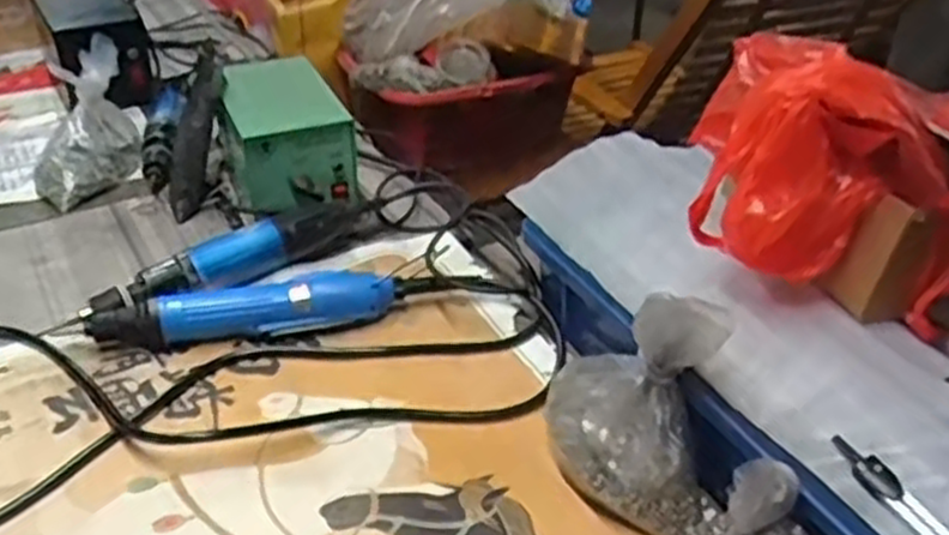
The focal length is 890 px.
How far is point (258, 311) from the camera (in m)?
0.62
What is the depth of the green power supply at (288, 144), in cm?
78.2
